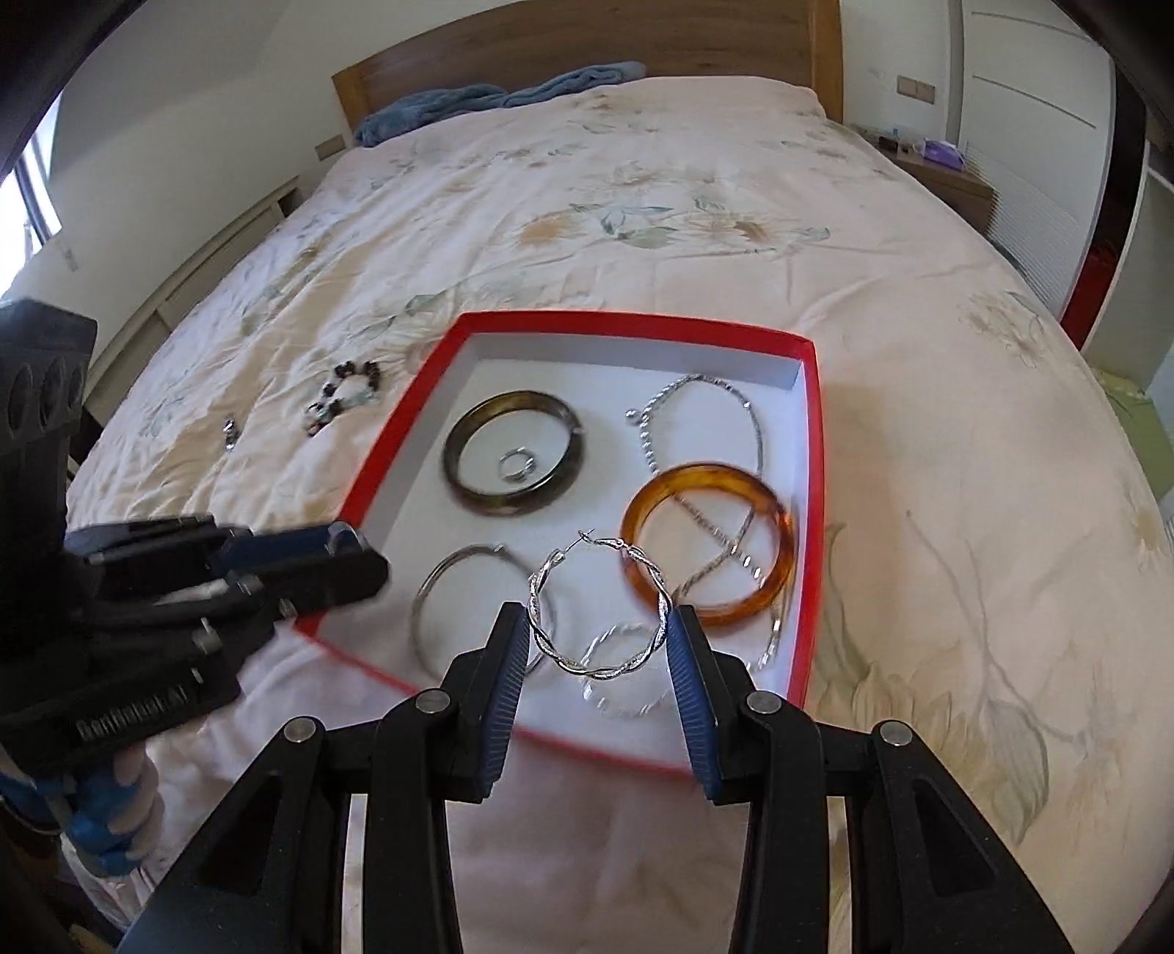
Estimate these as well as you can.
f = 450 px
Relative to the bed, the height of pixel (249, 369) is 2 cm.
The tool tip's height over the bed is 5 cm.
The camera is 18 cm above the bed.
